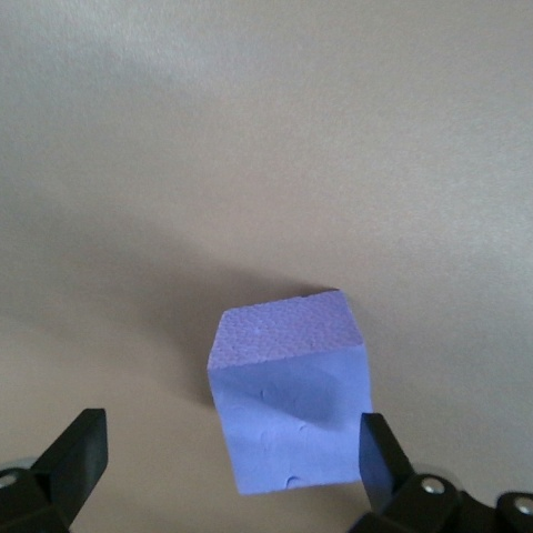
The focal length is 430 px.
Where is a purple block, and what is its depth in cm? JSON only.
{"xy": [288, 365], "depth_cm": 15.6}
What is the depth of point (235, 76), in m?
0.185
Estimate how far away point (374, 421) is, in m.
0.141
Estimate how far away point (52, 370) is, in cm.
22.8
